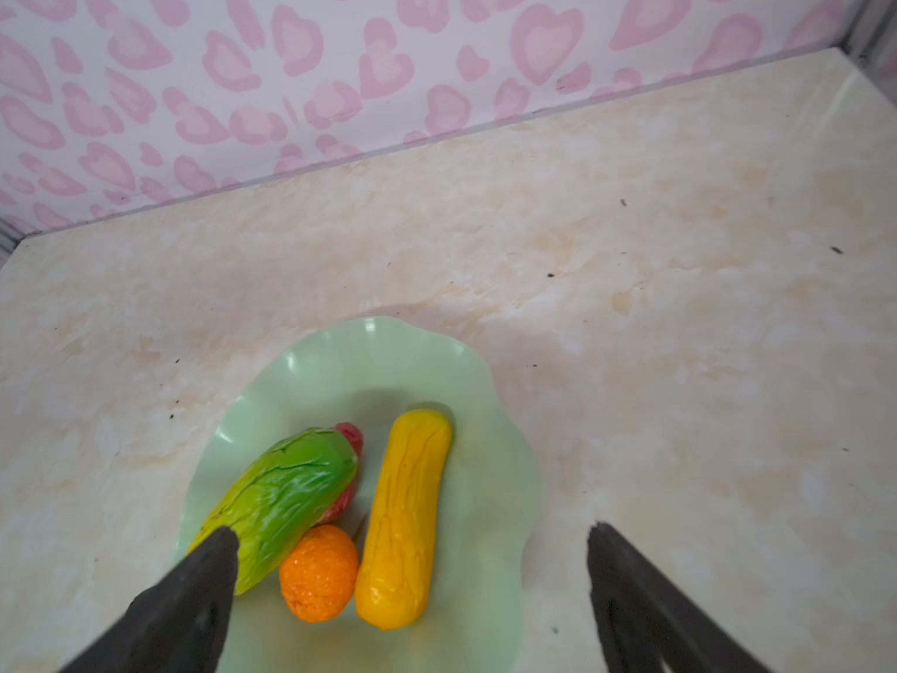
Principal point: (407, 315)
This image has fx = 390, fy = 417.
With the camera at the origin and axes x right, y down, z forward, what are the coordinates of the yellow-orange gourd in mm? [-8, 132, 220]
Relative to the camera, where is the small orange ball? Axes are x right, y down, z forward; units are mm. [-52, 135, 234]
